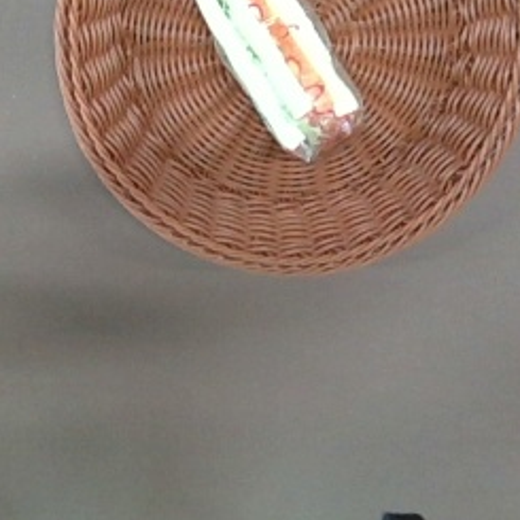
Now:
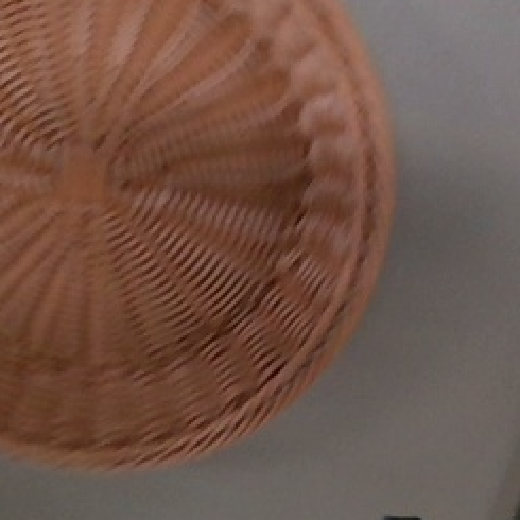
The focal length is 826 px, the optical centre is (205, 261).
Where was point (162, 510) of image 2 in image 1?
[393, 305]
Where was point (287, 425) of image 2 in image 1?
[481, 205]
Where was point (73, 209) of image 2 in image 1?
hidden
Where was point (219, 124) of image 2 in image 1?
out of view
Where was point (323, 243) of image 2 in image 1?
[491, 39]
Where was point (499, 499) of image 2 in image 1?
out of view
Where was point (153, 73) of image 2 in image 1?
out of view
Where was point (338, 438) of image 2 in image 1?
out of view
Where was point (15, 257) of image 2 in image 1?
[245, 123]
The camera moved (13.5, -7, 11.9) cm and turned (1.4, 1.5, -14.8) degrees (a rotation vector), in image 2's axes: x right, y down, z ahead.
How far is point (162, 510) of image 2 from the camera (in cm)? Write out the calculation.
In image 1: (393, 305)
Lens distortion: small
Without the rotation = (393, 305) rotated by (-1.4, -1.5, 14.8) degrees = (351, 368)
Shift in x = 351 - 162 = 189 px
Pixels from centre = 351 - 205 = 146 px
Depth = (focal length · move right - pixels from centre · move ahead) / shift = (826 · 13.5 - 146 · 11.9) / 189 = (11151 - 1737.4) / 189 = 9413.6 / 189 = 49.8 cm
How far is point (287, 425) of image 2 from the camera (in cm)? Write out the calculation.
In image 1: (481, 205)
Lens distortion: small
Without the rotation = (481, 205) rotated by (-1.4, -1.5, 14.8) degrees = (460, 294)
Shift in x = 460 - 287 = 173 px
Pixels from centre = 460 - 205 = 255 px
Depth = (focal length · move right - pixels from centre · move ahead) / shift = (826 · 13.5 - 255 · 11.9) / 173 = (11151 - 3034.5) / 173 = 8116.5 / 173 = 46.9 cm
